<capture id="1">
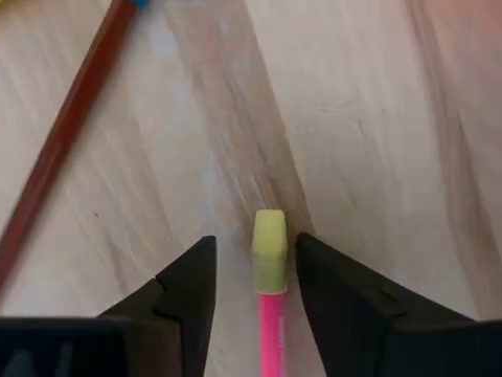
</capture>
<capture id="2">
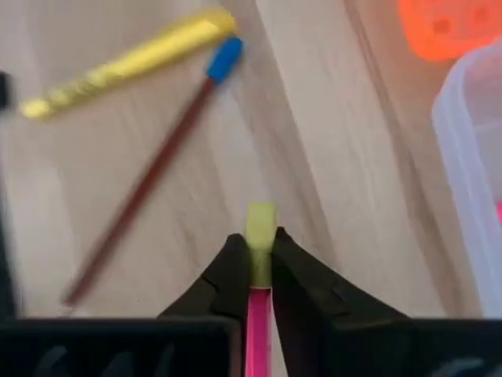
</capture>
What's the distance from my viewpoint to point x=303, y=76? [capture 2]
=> Roughly 174 millimeters
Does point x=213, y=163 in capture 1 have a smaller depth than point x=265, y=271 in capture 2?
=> No
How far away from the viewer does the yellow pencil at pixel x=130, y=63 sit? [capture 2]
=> Roughly 184 millimeters
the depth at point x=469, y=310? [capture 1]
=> Roughly 110 millimeters
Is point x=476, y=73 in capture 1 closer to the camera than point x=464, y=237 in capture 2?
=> Yes
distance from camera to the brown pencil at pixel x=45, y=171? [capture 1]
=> Roughly 126 millimeters
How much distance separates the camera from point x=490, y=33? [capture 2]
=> Roughly 158 millimeters
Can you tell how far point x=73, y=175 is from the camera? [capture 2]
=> Roughly 189 millimeters
